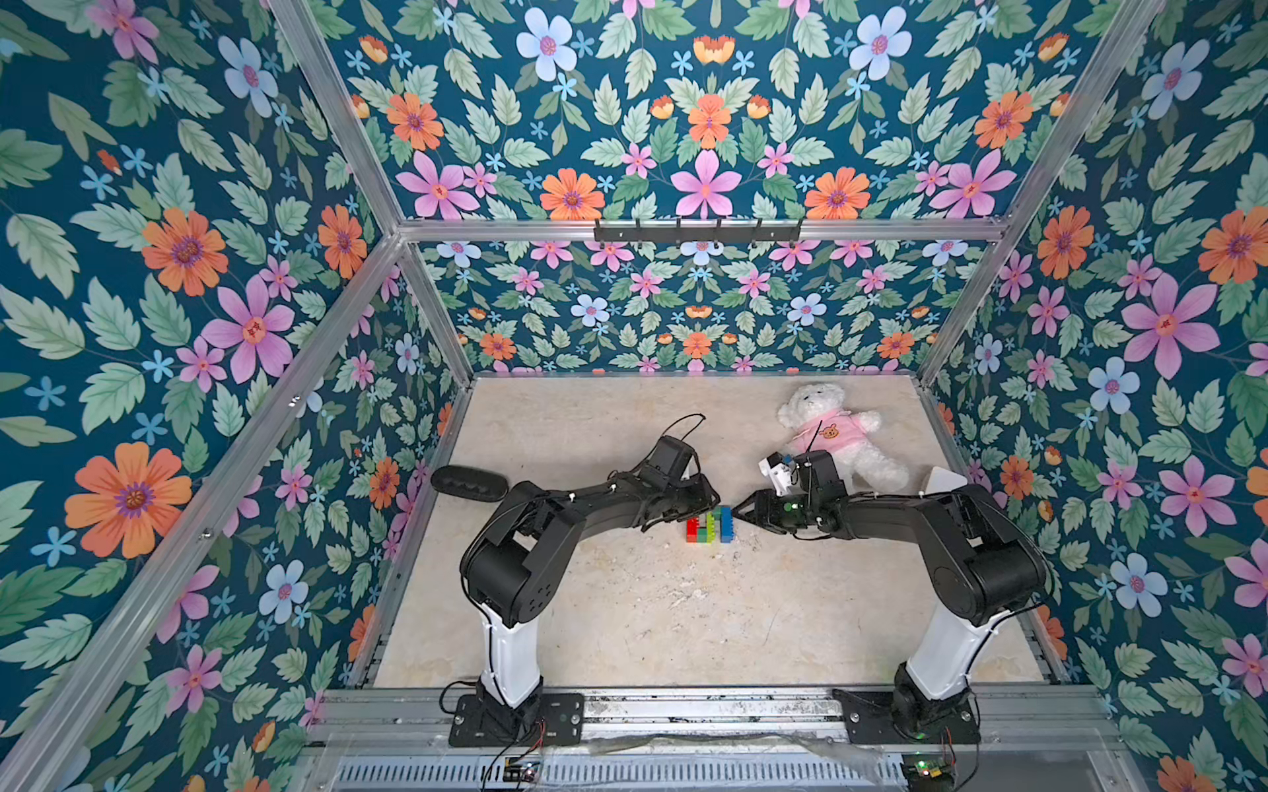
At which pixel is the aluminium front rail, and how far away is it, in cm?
(355, 738), 73.9 cm
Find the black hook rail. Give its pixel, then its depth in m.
(602, 233), 0.929 m
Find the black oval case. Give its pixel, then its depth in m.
(475, 484), 0.985 m
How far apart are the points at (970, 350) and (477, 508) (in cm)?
112.9
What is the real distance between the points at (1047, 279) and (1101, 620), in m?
0.584
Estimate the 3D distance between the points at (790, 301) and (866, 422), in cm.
32.2
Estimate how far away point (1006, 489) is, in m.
0.988
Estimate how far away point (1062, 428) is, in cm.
84.5
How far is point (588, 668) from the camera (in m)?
0.804
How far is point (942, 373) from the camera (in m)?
1.208
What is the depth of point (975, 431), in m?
1.075
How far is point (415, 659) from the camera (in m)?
0.812
